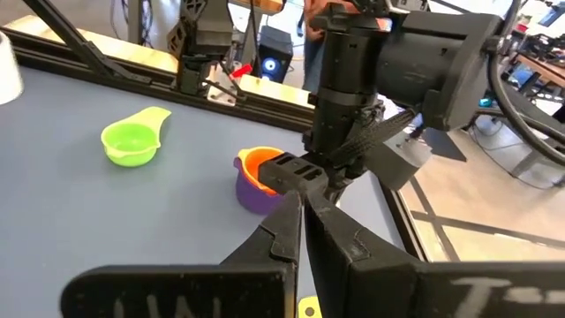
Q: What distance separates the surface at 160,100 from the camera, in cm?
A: 50.6 centimetres
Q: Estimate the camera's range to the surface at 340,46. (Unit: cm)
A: 23.4 centimetres
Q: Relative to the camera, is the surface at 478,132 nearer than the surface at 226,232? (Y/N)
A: N
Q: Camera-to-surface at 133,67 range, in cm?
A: 52.9 centimetres
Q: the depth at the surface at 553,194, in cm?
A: 259.5 centimetres
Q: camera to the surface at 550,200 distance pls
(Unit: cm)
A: 250.5 centimetres
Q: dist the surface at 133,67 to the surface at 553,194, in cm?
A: 348.6 centimetres
